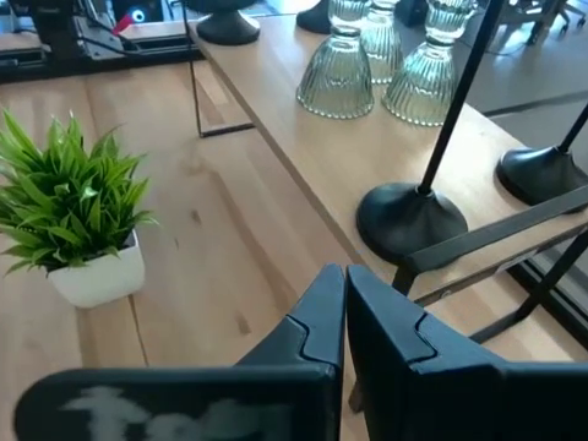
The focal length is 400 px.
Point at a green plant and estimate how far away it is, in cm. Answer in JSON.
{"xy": [61, 207], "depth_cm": 26.6}
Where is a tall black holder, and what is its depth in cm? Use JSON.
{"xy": [540, 173], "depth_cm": 27.3}
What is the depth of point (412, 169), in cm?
29.1
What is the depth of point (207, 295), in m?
0.365
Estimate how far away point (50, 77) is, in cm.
60.4
